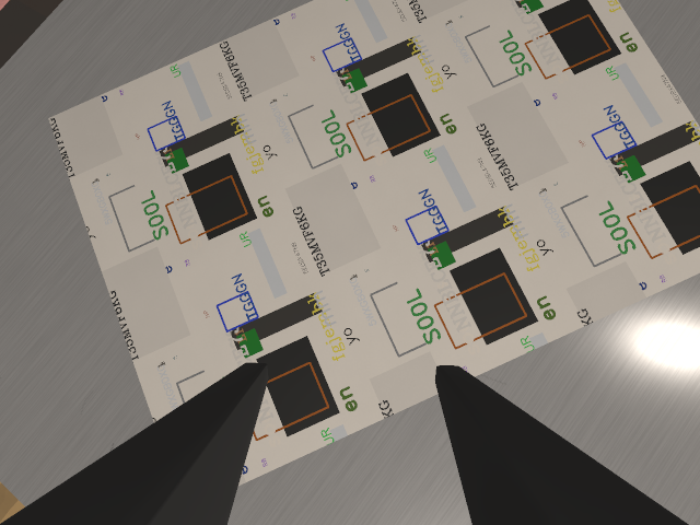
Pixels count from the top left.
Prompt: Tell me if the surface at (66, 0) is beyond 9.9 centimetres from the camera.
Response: yes

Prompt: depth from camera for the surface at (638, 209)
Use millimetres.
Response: Somewhere near 151 millimetres.

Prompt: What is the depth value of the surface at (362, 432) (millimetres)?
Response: Maybe 144 millimetres.

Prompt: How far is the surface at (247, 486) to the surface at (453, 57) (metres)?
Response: Roughly 0.231 metres.

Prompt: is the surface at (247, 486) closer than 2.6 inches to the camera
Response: no

